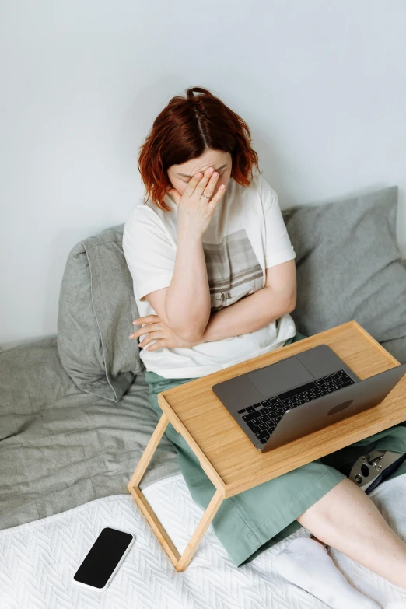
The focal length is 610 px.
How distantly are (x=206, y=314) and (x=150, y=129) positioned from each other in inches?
21.9

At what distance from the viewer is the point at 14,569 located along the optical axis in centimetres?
134

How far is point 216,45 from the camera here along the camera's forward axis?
1.65 m

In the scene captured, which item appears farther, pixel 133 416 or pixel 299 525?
pixel 133 416

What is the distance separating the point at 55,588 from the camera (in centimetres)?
131

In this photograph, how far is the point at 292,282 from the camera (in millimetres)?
1644

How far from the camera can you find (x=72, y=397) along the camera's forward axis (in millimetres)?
1779

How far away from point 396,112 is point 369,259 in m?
0.51

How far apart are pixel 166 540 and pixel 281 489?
296mm

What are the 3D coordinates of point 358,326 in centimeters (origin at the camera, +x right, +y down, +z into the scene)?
(40, 6, 158)

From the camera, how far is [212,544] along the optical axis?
4.64 ft

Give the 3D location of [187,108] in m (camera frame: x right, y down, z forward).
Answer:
(-0.04, -0.46, 1.43)

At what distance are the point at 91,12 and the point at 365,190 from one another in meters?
1.12

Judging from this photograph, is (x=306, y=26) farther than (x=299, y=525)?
Yes

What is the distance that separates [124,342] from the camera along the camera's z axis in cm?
176

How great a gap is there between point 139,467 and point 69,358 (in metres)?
0.41

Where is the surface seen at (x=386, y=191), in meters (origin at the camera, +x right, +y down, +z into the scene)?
(0.63, -0.39, 2.08)

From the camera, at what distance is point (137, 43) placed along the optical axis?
1551 mm

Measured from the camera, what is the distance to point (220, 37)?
164cm

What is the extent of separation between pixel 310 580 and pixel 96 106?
4.09 ft

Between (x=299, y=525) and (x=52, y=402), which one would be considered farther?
(x=52, y=402)
